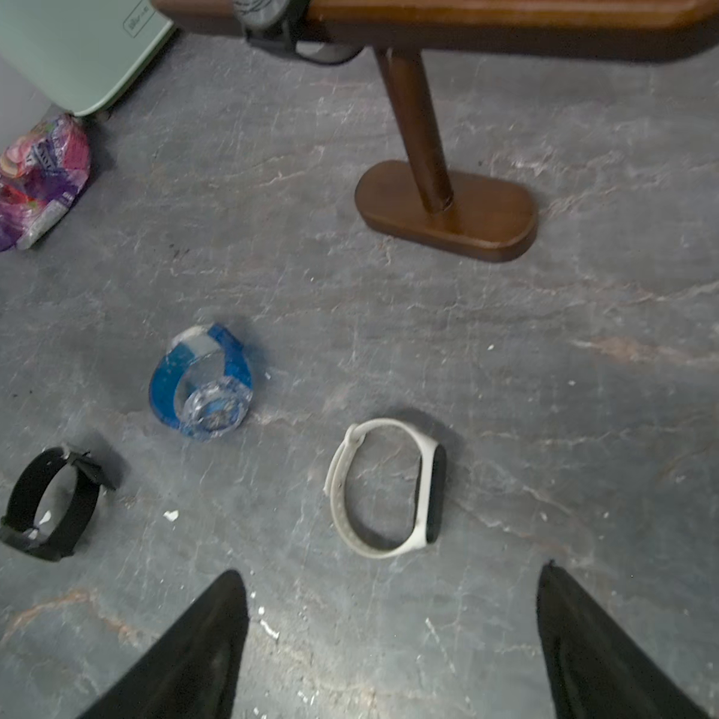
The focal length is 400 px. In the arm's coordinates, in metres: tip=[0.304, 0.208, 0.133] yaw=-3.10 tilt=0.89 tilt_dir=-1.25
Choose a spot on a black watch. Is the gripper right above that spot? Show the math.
Black watch: pixel (268, 31)
Going straight down, the gripper lands at: (474, 558)
Offset right in the picture ~ -0.045 m
Offset up in the picture ~ 0.176 m
Picture right, in the arm's axes = (cos(yaw), sin(yaw)) = (cos(-3.10), sin(-3.10)) = (-0.999, -0.042)
Picture up, in the arm's axes = (-sin(yaw), cos(yaw)) = (0.042, -0.999)
Move = offset right * picture right + offset up * picture up = -0.045 * (-0.999, -0.042) + 0.176 * (0.042, -0.999) = (0.052, -0.174) m
Goal = tip + move = (0.304, 0.208) + (0.052, -0.174) = (0.356, 0.034) m
Length of the move = sqrt(0.052**2 + (-0.174)**2) = 0.182 m
Lined up (within 0.02 m)? 0.182 >= 0.02, so no
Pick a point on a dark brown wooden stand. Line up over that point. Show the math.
Dark brown wooden stand: pixel (463, 213)
Going straight down, the gripper lands at: (474, 558)
Offset right in the picture ~ 0.008 m (measured in the arm's xy plane; from this camera angle, the point appears left of the landing spot)
Offset up in the picture ~ 0.183 m
Picture right, in the arm's axes = (cos(yaw), sin(yaw)) = (cos(-3.10), sin(-3.10)) = (-0.999, -0.042)
Picture up, in the arm's axes = (-sin(yaw), cos(yaw)) = (0.042, -0.999)
Move = offset right * picture right + offset up * picture up = 0.008 * (-0.999, -0.042) + 0.183 * (0.042, -0.999) = (0.000, -0.183) m
Goal = tip + move = (0.304, 0.208) + (0.000, -0.183) = (0.304, 0.025) m
Length of the move = sqrt(0.000**2 + (-0.183)**2) = 0.183 m
Lined up before the move (within 0.02 m)? 0.183 >= 0.02, so no
